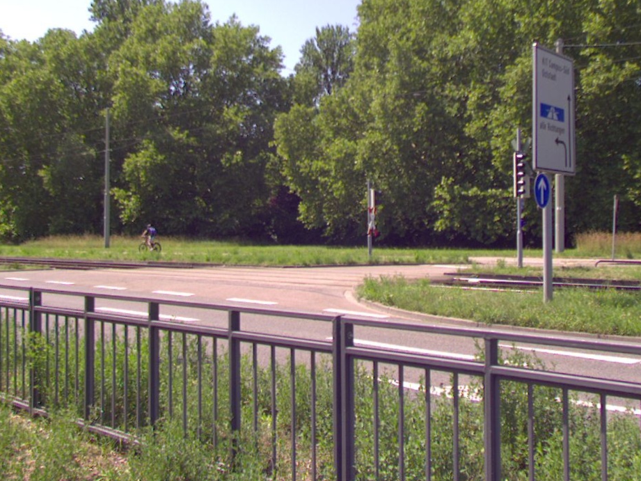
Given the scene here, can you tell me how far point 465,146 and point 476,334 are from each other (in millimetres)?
43645

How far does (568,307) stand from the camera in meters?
11.7

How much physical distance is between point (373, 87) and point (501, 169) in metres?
15.2

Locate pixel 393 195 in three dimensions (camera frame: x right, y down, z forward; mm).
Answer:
(4835, -2951, 46314)

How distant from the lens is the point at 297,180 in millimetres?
52192

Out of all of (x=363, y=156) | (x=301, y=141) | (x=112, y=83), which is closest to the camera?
(x=363, y=156)

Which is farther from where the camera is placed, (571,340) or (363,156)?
(363,156)

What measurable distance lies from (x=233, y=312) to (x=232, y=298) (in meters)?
2.75

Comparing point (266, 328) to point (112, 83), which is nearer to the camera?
point (266, 328)

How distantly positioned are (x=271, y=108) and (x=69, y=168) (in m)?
20.3

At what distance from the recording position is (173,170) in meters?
59.8

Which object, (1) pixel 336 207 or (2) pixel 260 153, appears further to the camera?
(2) pixel 260 153

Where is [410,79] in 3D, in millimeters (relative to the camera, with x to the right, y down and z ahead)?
(6025, -10491, 46319)

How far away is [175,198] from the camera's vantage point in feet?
213

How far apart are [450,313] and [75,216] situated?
58.6 meters

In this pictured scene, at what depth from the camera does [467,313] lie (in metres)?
12.2

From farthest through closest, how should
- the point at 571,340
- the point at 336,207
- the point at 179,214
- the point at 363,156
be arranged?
1. the point at 179,214
2. the point at 336,207
3. the point at 363,156
4. the point at 571,340

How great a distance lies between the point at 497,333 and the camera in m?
11.1

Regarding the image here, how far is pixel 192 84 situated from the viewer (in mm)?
65716

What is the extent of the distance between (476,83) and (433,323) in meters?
35.8

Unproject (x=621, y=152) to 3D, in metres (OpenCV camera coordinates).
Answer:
(17.67, -5.02, 40.59)

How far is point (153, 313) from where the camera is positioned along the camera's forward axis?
535 inches

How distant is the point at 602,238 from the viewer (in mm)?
33276
